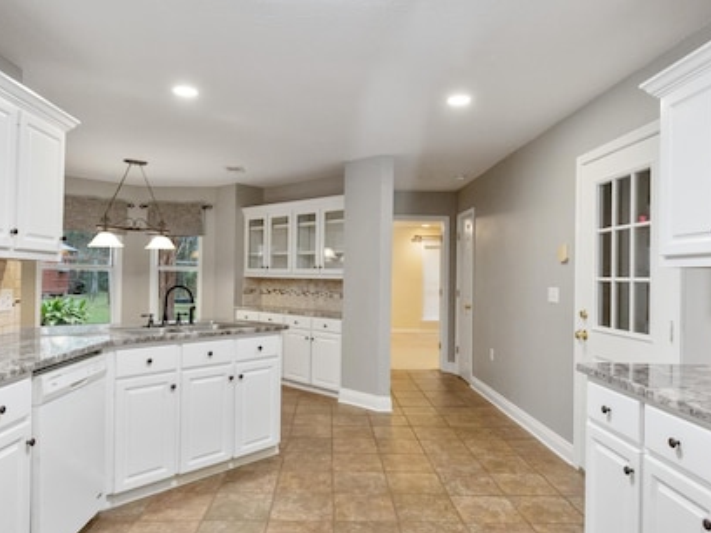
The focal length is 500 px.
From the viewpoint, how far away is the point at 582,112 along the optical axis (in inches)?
136

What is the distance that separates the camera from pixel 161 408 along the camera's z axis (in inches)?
108

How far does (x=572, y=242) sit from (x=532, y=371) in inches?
47.0

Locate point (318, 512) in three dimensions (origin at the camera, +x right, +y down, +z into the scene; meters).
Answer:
(-0.20, 1.31, 2.64)

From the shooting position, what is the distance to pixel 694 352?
239cm

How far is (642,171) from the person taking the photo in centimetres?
287

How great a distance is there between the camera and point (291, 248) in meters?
5.82

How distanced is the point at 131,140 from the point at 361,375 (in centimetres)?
301

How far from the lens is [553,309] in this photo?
3.83 meters

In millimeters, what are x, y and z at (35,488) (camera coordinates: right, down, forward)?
(-1263, 876, 1920)

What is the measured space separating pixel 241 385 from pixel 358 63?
2.05m

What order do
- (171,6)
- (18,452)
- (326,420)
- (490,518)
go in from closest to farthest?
(18,452) → (171,6) → (490,518) → (326,420)

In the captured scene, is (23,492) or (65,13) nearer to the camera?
(23,492)

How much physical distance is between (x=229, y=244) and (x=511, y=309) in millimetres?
3545

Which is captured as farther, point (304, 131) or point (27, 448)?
point (304, 131)

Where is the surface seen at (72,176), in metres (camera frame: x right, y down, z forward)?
(-3.48, -1.09, 6.05)

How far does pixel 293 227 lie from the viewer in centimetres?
583

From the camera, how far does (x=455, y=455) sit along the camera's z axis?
3.58 m

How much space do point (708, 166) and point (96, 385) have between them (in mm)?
2758

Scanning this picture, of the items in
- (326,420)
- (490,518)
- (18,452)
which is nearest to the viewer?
(18,452)

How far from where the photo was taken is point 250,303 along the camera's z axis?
647cm

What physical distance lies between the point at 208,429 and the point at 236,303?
3477 mm

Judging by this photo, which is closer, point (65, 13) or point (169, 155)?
point (65, 13)
